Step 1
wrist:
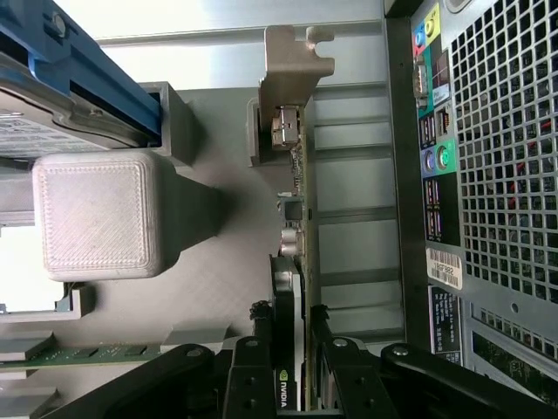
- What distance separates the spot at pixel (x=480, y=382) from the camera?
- 8.5 cm
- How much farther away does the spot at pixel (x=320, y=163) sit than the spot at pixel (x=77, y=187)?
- 14.6 cm
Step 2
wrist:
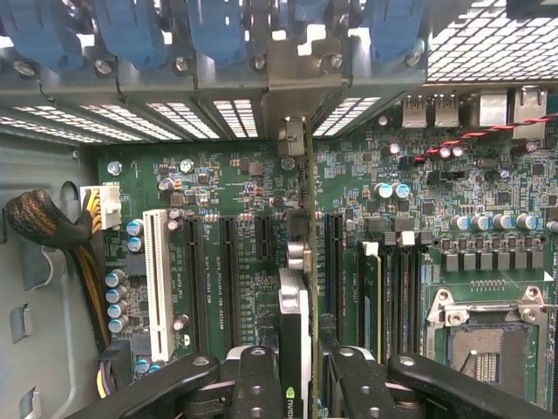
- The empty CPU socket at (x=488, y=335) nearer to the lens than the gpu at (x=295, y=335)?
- nope
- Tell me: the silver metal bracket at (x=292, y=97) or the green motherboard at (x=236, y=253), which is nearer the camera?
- the silver metal bracket
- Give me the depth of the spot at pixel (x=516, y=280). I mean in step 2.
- 20.8 cm
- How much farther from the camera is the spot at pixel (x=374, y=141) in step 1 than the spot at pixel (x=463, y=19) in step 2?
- 11.8 cm
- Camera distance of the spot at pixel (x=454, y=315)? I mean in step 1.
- 20.5 cm
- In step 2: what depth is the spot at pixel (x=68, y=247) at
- 14.5 cm
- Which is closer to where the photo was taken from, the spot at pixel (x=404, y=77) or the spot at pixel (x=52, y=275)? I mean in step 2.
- the spot at pixel (x=404, y=77)
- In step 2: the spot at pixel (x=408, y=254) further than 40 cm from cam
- nope
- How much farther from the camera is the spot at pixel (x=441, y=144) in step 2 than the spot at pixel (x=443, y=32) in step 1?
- 3.1 cm
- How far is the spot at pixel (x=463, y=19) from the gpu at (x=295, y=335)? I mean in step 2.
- 11.6 cm
